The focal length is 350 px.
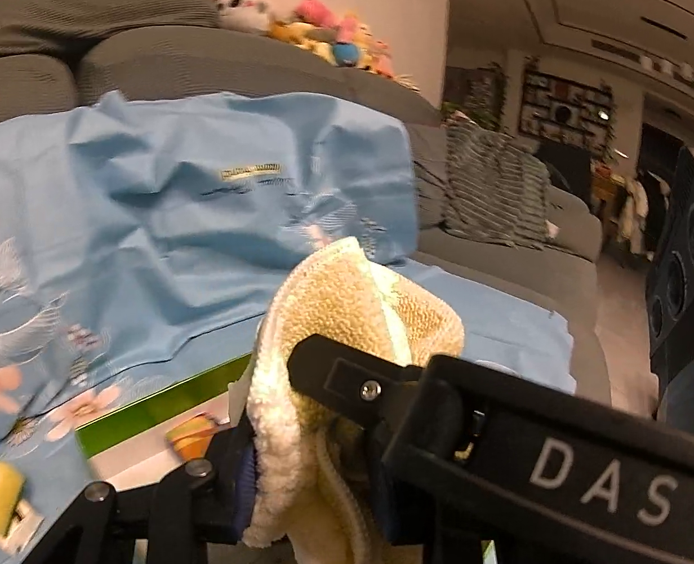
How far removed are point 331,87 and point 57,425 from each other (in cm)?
89.6

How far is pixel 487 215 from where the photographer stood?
1.090m

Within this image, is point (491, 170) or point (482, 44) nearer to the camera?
point (491, 170)

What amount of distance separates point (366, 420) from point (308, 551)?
7.1cm

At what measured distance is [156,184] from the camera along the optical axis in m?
0.373

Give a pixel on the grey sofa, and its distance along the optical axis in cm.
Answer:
(104, 61), 37.8 cm

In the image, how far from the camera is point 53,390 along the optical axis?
0.875ft

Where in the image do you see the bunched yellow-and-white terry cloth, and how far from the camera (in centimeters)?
[357,314], 11.9 centimeters

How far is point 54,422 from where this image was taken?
0.254 metres

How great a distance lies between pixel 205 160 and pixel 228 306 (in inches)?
8.14

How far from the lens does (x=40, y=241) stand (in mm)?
243

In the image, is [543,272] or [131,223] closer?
[131,223]

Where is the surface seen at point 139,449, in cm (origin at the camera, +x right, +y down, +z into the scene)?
(-17.7, 14.1, 23.3)

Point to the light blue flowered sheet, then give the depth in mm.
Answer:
(138, 213), 378 mm

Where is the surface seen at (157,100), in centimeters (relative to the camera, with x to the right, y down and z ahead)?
(-30.6, -31.6, 45.9)

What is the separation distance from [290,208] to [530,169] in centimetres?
99.9

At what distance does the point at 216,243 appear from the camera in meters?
0.447

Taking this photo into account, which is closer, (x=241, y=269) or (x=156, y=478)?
(x=156, y=478)

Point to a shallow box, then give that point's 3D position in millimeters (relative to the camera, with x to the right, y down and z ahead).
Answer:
(160, 404), at (-154, 100, 244)

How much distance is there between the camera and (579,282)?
33.65 inches

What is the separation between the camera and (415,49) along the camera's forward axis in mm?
1429
